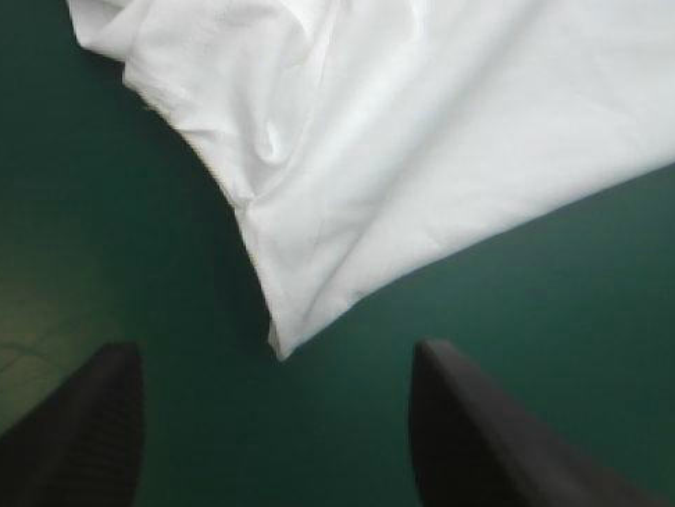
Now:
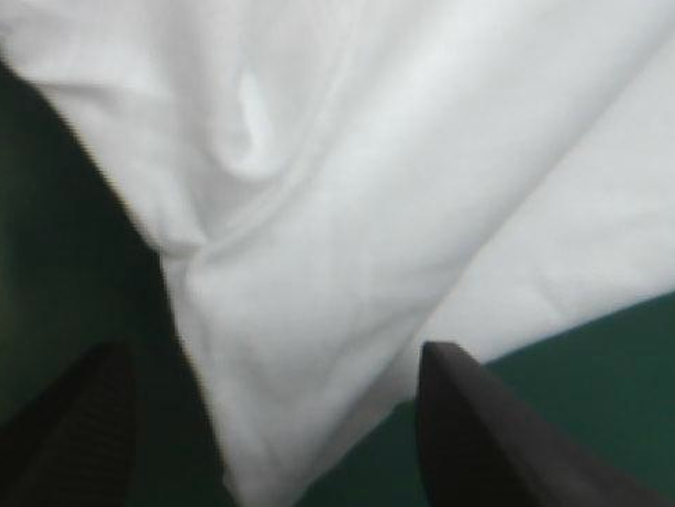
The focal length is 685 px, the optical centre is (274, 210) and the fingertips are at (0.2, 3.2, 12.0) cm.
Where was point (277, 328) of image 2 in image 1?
[287, 232]
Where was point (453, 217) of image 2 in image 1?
[365, 180]
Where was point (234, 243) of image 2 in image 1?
[266, 195]
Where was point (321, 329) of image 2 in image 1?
[307, 232]
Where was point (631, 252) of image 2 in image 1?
[473, 210]
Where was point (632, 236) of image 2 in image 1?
[473, 202]
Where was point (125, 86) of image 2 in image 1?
[219, 130]
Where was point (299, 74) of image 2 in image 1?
[292, 119]
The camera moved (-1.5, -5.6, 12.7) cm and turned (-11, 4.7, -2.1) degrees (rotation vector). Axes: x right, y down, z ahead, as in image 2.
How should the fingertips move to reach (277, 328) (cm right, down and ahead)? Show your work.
Match in image 1: (287, 232)
Lens distortion: small
Without the rotation = (287, 232) rotated by (11, -4.7, 2.1) degrees = (232, 99)
Shift in y = 99 - 328 = -229 px
Pixels from centre = 99 - 210 = -111 px
Depth = (focal length * move down - pixels from centre * move ahead) / shift = (685 * (-5.6) - (-111) * 12.7) / (-229) = (-3836 - (-1409.7)) / (-229) = -2426.3 / (-229) = 10.6 cm
Right of the camera = (x - centre x) * depth / focal length = (277 - 274) * 10.6 / 685 = 0.0 cm
Down from the camera = (y - centre y) * depth / focal length = (328 - 210) * 10.6 / 685 = 1.8 cm
From the fingertips = (right, down, depth) - fingertips = (0.0, 1.8, 10.6) - (0.2, 3.2, 12.0) = (-0.2, -1.4, -1.4) cm
Between the fingers? maybe
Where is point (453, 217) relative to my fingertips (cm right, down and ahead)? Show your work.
Match in image 1: (365, 180)
Lens distortion: small
Without the rotation = (365, 180) rotated by (11, -4.7, 2.1) degrees = (313, 49)
Shift in y = 49 - 217 = -168 px
Pixels from centre = 49 - 210 = -161 px
Depth = (focal length * move down - pixels from centre * move ahead) / shift = (685 * (-5.6) - (-161) * 12.7) / (-168) = (-3836 - (-2044.7)) / (-168) = -1791.3 / (-168) = 10.7 cm
Right of the camera = (x - centre x) * depth / focal length = (453 - 274) * 10.7 / 685 = 2.8 cm
Down from the camera = (y - centre y) * depth / focal length = (217 - 210) * 10.7 / 685 = 0.1 cm
From the fingertips = (right, down, depth) - fingertips = (2.8, 0.1, 10.7) - (0.2, 3.2, 12.0) = (2.6, -3.1, -1.3) cm
Between the fingers? no
